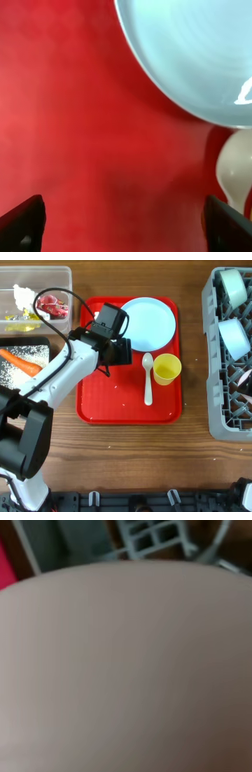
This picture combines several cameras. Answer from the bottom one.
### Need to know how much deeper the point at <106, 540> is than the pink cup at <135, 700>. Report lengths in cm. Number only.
14.9

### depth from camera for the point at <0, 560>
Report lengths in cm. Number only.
28.0

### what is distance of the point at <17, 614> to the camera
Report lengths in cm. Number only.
6.2

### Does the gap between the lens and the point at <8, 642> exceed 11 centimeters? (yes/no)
no

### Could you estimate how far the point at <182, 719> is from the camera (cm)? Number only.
5.3

